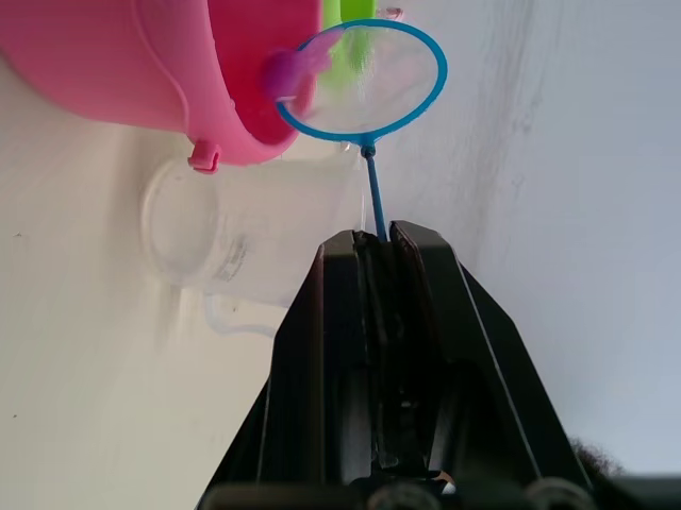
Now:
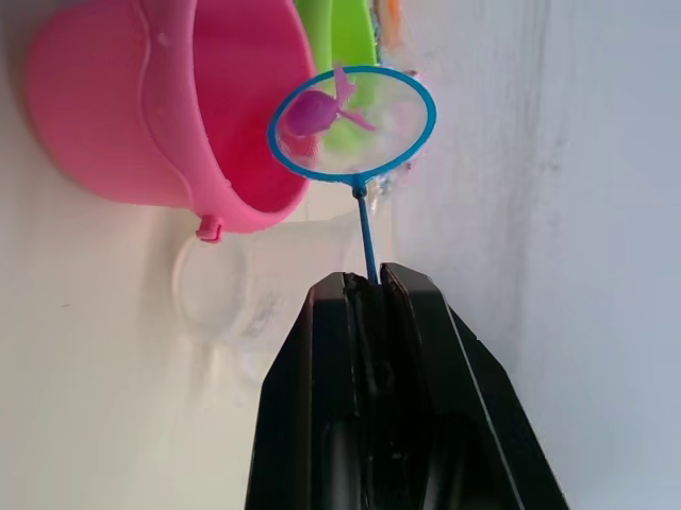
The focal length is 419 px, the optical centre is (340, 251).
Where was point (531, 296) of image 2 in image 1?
hidden
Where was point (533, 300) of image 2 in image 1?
hidden
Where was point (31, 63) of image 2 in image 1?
out of view
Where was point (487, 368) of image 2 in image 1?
on the gripper
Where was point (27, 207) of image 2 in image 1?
out of view
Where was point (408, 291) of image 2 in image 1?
on the gripper
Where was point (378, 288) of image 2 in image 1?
on the gripper
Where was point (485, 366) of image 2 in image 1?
on the gripper
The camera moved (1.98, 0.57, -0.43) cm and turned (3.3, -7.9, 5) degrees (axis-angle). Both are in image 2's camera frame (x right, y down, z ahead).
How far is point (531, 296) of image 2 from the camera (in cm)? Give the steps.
Match in image 1: hidden, so can't triangulate
Estimated depth ≈ 72.3 cm
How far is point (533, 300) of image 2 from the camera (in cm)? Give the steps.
Match in image 1: hidden, so can't triangulate
Estimated depth ≈ 72.4 cm
